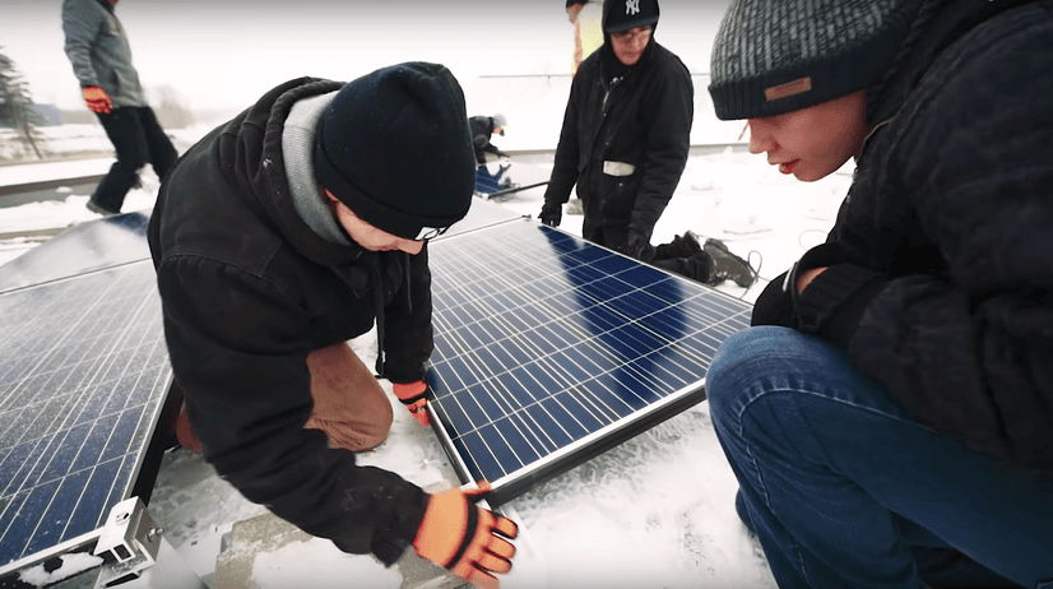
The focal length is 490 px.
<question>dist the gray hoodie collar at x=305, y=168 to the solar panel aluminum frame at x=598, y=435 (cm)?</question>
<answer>approximately 78.8 cm</answer>
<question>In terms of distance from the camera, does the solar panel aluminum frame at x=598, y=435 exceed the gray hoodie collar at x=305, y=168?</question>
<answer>yes</answer>
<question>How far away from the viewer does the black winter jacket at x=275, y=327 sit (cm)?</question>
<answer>approximately 81.0 cm</answer>
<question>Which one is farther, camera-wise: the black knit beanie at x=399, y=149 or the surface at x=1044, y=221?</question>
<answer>the black knit beanie at x=399, y=149</answer>
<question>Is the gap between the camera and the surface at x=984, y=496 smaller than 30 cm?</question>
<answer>no</answer>
